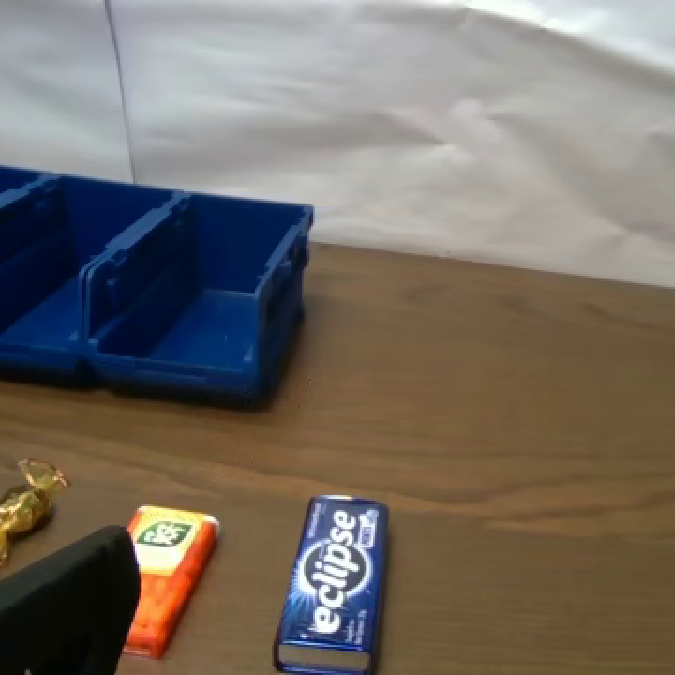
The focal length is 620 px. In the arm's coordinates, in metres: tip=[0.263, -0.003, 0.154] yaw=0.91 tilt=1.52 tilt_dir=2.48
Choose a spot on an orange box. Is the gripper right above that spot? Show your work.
Orange box: at (165, 546)
Spot straight below the gripper: below the image
Offset right in the image ≈ -0.040 m
Offset up in the image ≈ -0.007 m (measured parallel to the ground, though from here the point appears above the landing spot)
Image right, in the arm's axes = (cos(yaw), sin(yaw)) = (cos(0.91), sin(0.91)) = (0.614, 0.790)
Image up, in the arm's axes = (-sin(yaw), cos(yaw)) = (-0.790, 0.614)
Move = offset right × image right + offset up × image up = -0.040 × (0.614, 0.790) + (-0.007) × (-0.790, 0.614) = (-0.019, -0.036) m
Target = tip + move = (0.263, -0.003) + (-0.019, -0.036) = (0.244, -0.039) m
Distance to move = √((-0.019)² + (-0.036)²) = 0.041 m
Lined up (within 0.02 m)? 0.041 ≥ 0.02, so no
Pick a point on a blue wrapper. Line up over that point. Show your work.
Blue wrapper: at (336, 582)
Spot straight below the gripper: below the image
Offset right in the image ≈ -0.024 m
Offset up in the image ≈ 0.095 m
Image right, in the arm's axes = (cos(yaw), sin(yaw)) = (cos(0.91), sin(0.91)) = (0.614, 0.790)
Image up, in the arm's axes = (-sin(yaw), cos(yaw)) = (-0.790, 0.614)
Move = offset right × image right + offset up × image up = -0.024 × (0.614, 0.790) + 0.095 × (-0.790, 0.614) = (-0.090, 0.039) m
Target = tip + move = (0.263, -0.003) + (-0.090, 0.039) = (0.173, 0.036) m
Distance to move = √((-0.090)² + 0.039²) = 0.098 m
Lined up before the move (within 0.02 m)? 0.098 ≥ 0.02, so no
